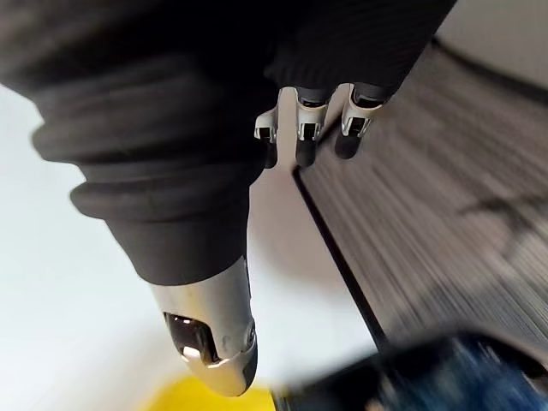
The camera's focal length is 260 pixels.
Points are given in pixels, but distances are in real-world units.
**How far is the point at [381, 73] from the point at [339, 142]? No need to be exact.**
Just about 12 cm.

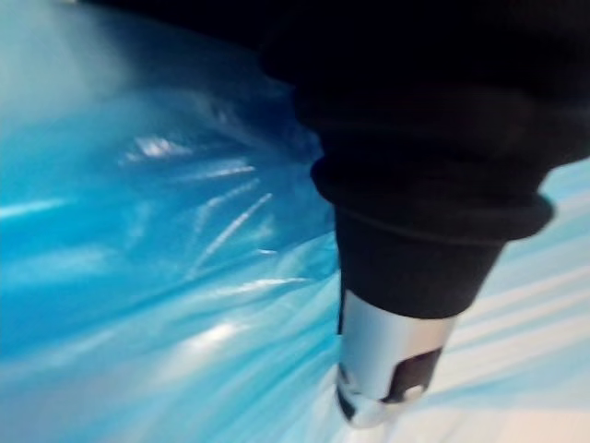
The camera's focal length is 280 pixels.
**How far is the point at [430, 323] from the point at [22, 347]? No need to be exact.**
Just about 19 cm.

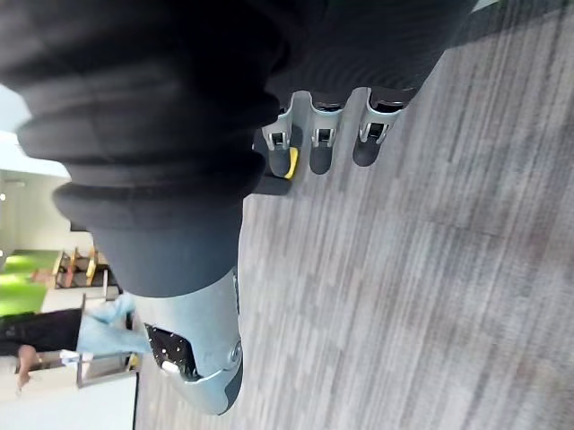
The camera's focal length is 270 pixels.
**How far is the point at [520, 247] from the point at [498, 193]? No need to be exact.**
Just about 11 cm.

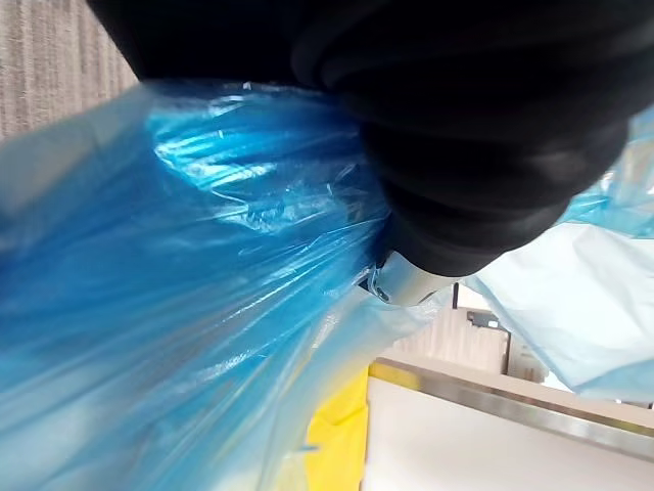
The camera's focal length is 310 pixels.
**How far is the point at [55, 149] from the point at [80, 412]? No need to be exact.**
Just about 9 cm.

